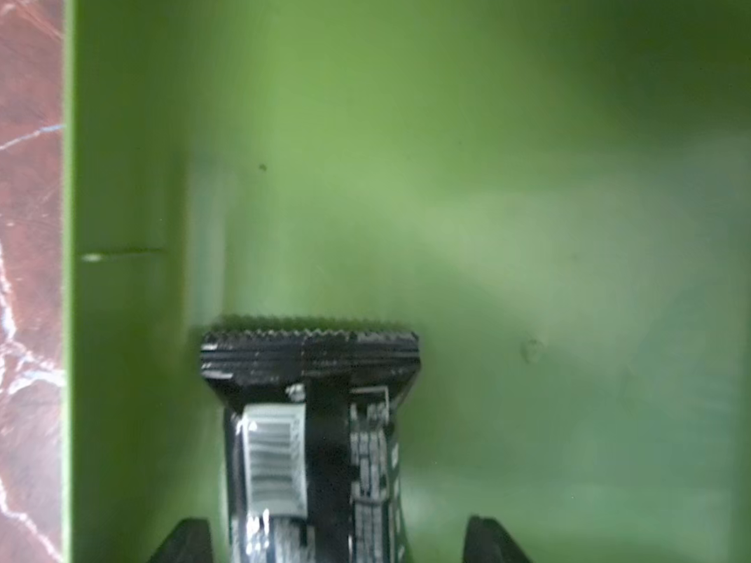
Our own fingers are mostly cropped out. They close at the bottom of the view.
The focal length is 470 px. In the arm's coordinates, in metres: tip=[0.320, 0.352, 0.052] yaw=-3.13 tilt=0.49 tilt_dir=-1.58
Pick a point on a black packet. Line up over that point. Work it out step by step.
Black packet: at (312, 389)
Going straight down, the gripper lands at: (337, 504)
Offset right in the image: about -0.007 m
Offset up in the image: about 0.025 m
Image right, in the arm's axes = (cos(yaw), sin(yaw)) = (cos(-3.13), sin(-3.13)) = (-1.000, -0.012)
Image up, in the arm's axes = (-sin(yaw), cos(yaw)) = (0.012, -1.000)
Move = offset right * image right + offset up * image up = -0.007 * (-1.000, -0.012) + 0.025 * (0.012, -1.000) = (0.007, -0.025) m
Target = tip + move = (0.320, 0.352) + (0.007, -0.025) = (0.327, 0.327) m
Distance to move = sqrt(0.007^2 + (-0.025)^2) = 0.026 m
Lined up to begin with (within 0.02 m)? 0.026 >= 0.02, so no
